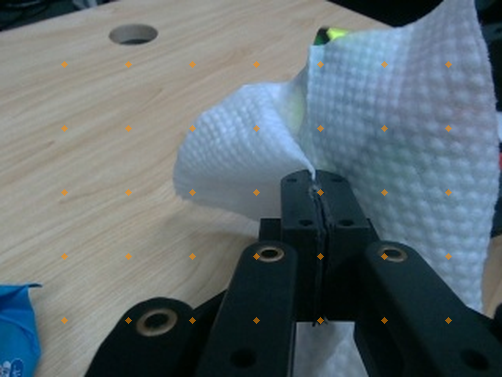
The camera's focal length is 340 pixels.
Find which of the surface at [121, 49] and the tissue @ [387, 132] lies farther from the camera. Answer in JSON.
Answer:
{"value": "surface at [121, 49]"}
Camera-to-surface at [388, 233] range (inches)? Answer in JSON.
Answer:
{"value_in": 3.7}
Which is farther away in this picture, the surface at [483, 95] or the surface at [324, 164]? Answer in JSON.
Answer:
{"value": "surface at [324, 164]"}
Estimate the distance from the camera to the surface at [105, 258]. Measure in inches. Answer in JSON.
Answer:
{"value_in": 7.9}
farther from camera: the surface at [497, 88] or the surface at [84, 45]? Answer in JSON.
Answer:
{"value": "surface at [84, 45]"}
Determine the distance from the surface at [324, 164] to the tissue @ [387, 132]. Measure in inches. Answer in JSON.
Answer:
{"value_in": 1.1}
